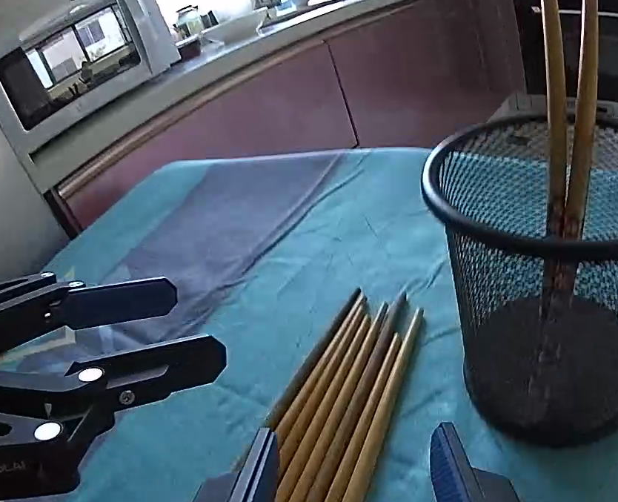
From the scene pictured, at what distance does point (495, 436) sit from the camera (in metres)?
0.15

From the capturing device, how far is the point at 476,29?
5.742 ft

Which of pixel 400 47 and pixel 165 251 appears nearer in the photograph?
pixel 165 251

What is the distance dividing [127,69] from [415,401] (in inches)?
34.98

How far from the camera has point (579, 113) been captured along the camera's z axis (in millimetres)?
135

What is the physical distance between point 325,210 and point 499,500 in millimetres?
265

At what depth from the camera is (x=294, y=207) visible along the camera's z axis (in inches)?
13.61

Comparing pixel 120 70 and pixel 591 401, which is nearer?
pixel 591 401

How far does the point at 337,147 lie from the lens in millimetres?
1115

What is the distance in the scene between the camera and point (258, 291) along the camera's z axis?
278mm

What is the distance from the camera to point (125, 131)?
0.69 metres

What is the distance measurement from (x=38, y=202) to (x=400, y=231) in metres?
0.48

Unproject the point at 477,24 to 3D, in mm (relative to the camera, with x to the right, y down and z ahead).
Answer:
(706, -1040, 1749)

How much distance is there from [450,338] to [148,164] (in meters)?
0.66

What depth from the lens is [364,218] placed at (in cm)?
30.4

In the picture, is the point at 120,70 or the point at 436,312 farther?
the point at 120,70

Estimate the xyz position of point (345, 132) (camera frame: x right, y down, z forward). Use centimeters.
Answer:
(8.8, -30.4, 113.2)

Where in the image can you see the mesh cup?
(564, 290)
